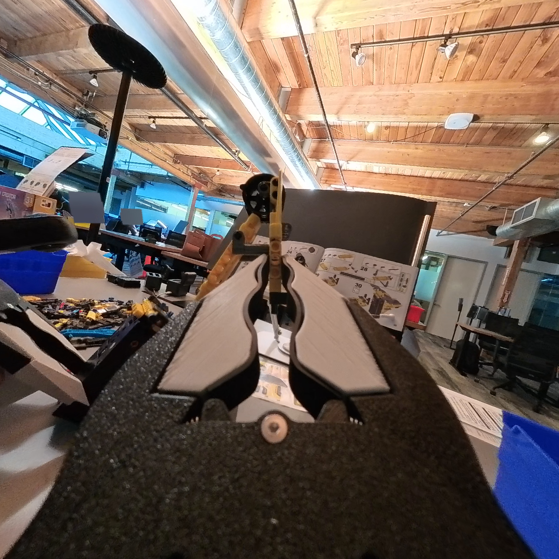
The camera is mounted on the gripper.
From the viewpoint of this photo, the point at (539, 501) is 0.20 meters away.
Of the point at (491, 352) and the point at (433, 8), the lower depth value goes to the point at (433, 8).
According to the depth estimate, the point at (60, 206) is 3.90 meters from the camera.
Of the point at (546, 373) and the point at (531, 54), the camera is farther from the point at (546, 373).
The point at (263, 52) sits 2.96 meters from the camera.
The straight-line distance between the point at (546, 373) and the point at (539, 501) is 4.18 meters.
